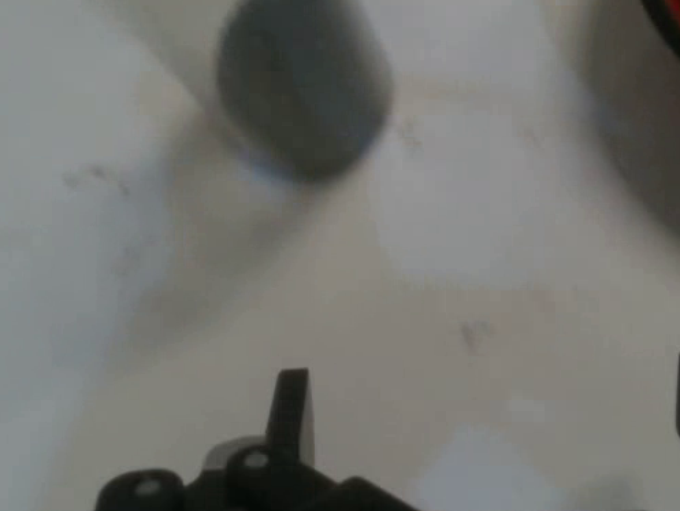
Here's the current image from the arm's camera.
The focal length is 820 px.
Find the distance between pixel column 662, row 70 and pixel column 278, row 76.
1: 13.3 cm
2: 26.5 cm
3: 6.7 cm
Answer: 1
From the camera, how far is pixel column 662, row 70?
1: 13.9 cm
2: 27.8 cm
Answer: 2
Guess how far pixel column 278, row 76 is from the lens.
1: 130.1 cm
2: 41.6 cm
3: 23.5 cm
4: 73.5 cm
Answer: 3
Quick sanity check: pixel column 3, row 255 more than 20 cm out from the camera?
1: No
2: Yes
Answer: 2
